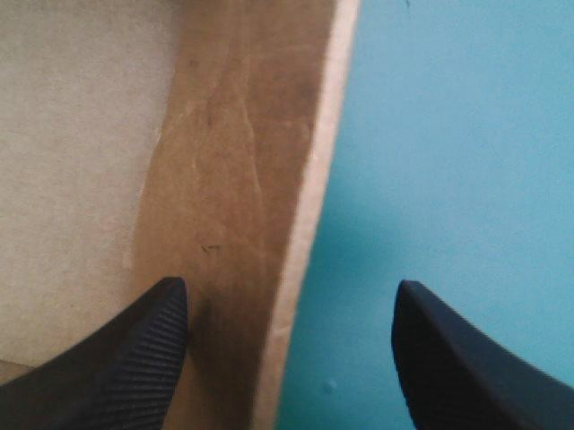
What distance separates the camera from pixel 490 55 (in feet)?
0.61

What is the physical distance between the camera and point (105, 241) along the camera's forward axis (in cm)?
19.2

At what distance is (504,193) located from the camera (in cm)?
18.8

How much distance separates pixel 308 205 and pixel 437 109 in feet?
0.40

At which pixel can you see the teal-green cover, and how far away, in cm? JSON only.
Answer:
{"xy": [466, 134], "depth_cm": 18.8}

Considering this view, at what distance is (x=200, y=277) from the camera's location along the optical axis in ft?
0.42

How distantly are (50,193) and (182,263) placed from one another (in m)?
0.09

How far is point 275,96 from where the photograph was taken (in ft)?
0.35

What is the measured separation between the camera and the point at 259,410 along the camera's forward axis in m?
0.10

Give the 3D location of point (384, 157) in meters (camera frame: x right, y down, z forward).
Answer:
(0.042, -0.016, 0.190)

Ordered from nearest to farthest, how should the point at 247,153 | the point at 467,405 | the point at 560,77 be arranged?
1. the point at 467,405
2. the point at 247,153
3. the point at 560,77

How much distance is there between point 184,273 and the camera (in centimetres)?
13.7

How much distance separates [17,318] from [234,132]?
142 millimetres

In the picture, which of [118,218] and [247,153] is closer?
[247,153]

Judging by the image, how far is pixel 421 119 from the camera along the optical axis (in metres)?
0.19

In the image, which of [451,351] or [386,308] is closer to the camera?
[451,351]

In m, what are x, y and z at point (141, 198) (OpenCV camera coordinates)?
(-0.062, 0.002, 0.192)

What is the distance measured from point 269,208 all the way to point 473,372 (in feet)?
0.17
